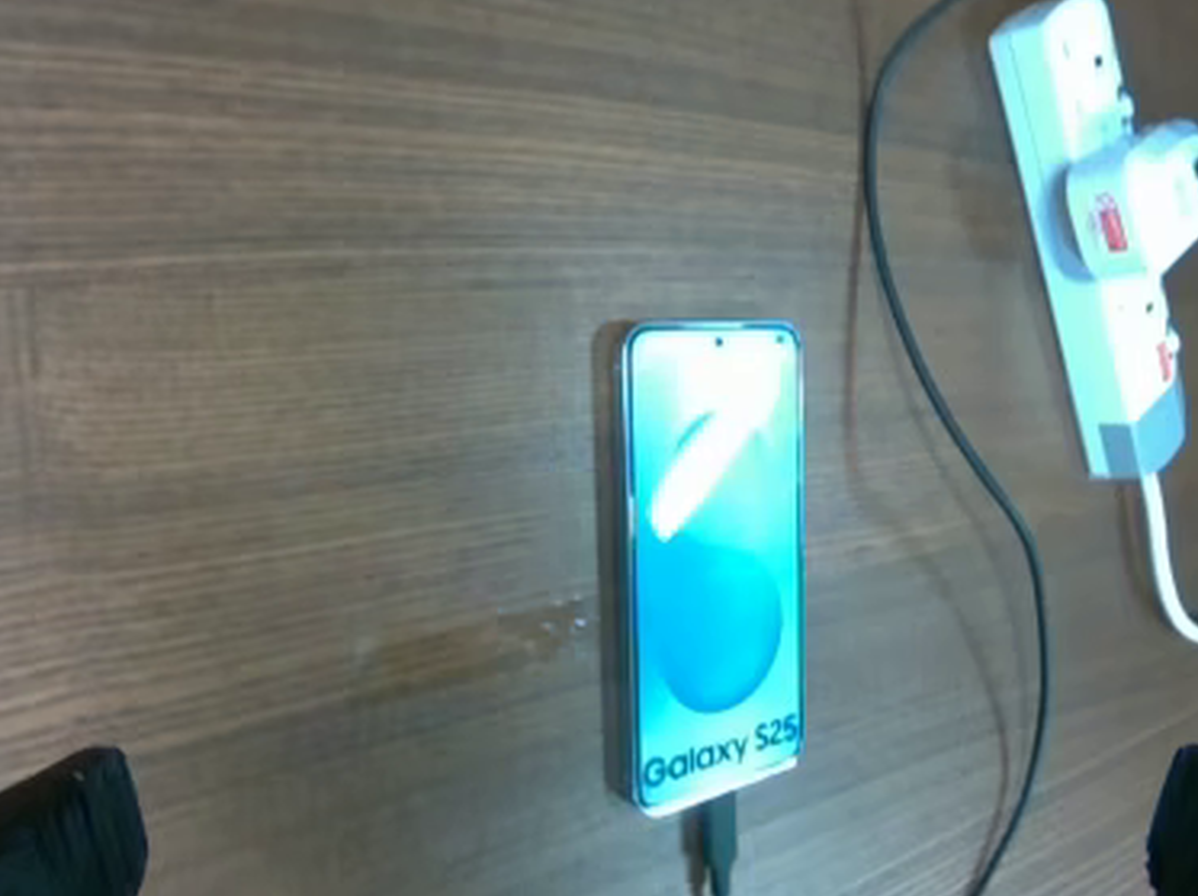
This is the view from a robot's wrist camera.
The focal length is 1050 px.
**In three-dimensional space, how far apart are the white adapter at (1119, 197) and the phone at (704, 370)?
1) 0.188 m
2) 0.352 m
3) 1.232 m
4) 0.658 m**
1) 0.188 m

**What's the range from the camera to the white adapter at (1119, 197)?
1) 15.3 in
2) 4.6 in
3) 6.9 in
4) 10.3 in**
1) 15.3 in

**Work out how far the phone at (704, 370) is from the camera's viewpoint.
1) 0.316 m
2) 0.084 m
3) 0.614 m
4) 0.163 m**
1) 0.316 m

